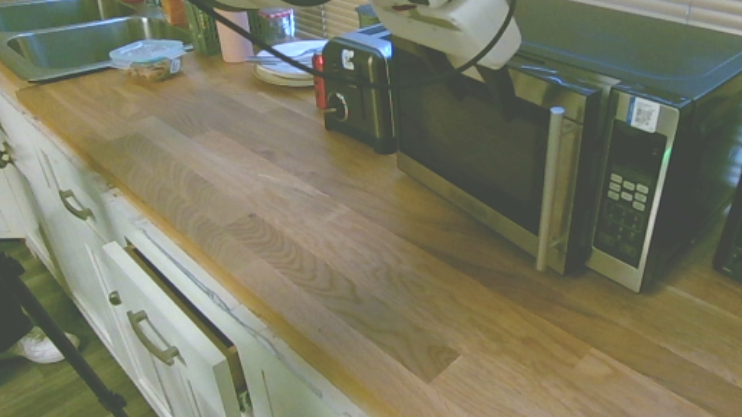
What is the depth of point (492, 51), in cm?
48.7
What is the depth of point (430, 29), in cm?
54.6
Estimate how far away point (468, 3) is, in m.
0.466
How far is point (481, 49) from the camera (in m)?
0.495
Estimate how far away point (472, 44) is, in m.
0.501
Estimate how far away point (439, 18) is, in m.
0.518
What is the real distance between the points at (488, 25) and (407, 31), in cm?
14.2
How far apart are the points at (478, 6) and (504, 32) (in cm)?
3.4
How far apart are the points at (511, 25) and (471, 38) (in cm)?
3.6
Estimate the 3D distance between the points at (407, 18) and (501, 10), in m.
0.124
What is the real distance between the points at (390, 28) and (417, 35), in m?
0.058
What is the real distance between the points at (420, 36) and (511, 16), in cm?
12.4
